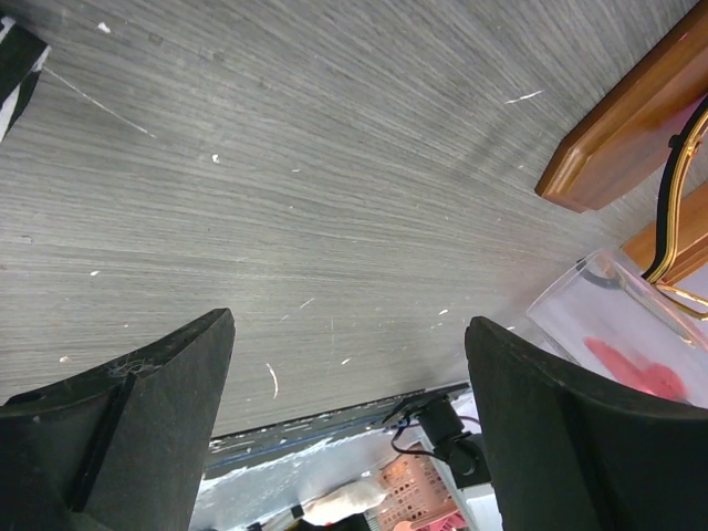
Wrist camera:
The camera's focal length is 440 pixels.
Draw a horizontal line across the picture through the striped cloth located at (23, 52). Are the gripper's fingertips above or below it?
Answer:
below
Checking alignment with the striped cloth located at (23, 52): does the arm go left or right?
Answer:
left
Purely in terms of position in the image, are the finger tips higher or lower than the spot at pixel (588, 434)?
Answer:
higher
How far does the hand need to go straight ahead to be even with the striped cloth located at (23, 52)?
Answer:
roughly 2.5 centimetres
